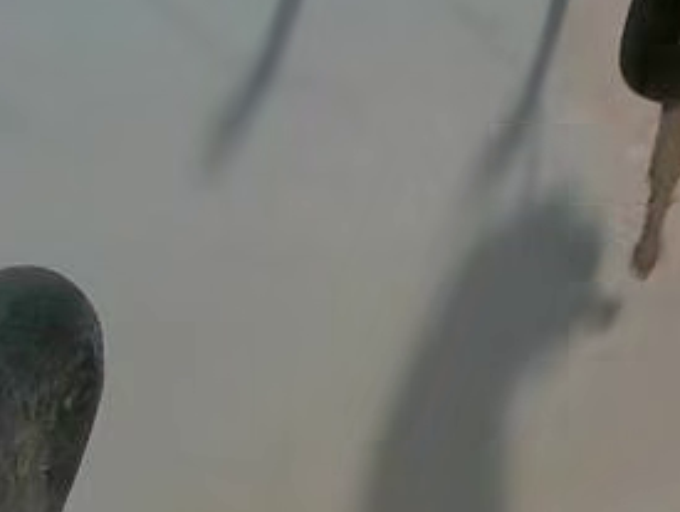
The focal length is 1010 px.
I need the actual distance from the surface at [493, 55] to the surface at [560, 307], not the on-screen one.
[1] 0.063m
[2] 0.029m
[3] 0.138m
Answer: 1
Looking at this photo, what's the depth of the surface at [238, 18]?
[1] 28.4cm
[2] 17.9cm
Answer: 2
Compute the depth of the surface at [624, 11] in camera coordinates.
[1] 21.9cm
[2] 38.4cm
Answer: 1
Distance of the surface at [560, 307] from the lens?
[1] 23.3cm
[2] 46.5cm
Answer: 1
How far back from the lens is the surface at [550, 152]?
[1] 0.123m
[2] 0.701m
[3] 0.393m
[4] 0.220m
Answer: 4
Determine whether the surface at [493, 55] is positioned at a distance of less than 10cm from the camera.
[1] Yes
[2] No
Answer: 2
